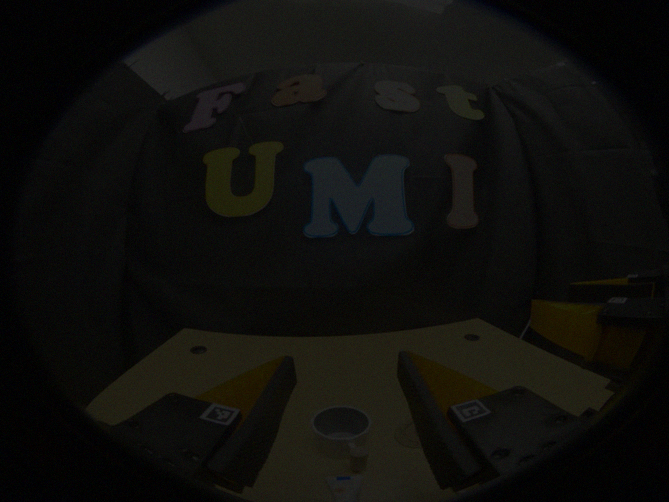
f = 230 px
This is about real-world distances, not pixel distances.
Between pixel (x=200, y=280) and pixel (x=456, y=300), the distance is 89.8 cm.
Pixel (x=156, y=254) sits 67.0 cm from the camera.
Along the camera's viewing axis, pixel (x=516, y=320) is 60.1 cm out.
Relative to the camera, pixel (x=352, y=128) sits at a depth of 63.9 cm.
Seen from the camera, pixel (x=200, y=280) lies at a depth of 67.5 cm.
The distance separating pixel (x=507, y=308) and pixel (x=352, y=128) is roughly 91.2 cm.
